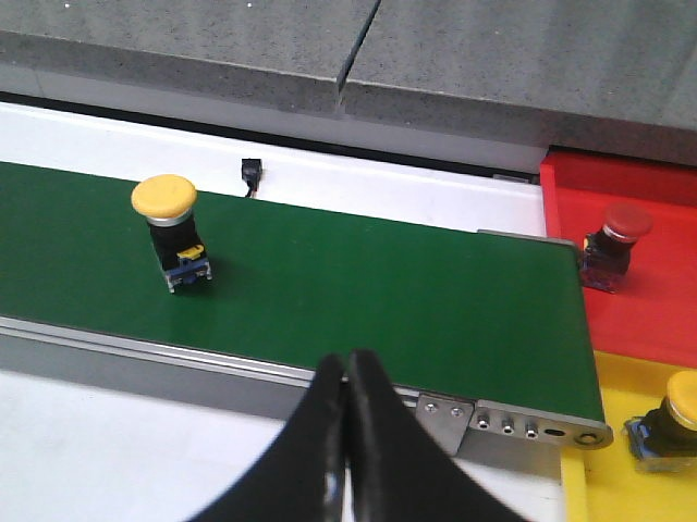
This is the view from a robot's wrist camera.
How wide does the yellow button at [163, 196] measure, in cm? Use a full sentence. The width of the yellow button at [163, 196] is 3.7 cm.
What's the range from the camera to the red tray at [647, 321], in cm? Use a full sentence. In camera coordinates, the red tray at [647, 321] has a depth of 45.4 cm.
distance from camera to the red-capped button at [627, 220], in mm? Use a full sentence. The camera is separated from the red-capped button at [627, 220] by 430 mm.
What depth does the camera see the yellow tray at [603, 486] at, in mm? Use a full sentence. From where the picture was taken, the yellow tray at [603, 486] is about 356 mm away.
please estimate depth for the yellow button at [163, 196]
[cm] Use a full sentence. From the lens, the yellow button at [163, 196] is about 32.2 cm away.
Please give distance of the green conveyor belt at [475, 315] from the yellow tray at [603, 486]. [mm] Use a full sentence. From the green conveyor belt at [475, 315] to the yellow tray at [603, 486] it is 138 mm.
